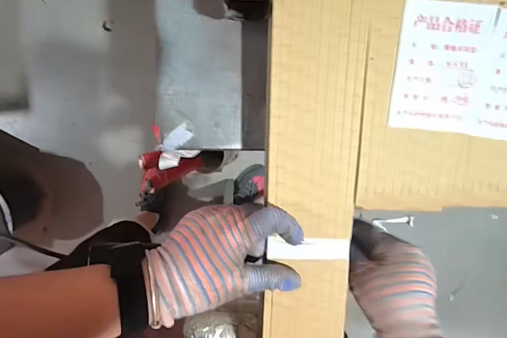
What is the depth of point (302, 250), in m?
0.31
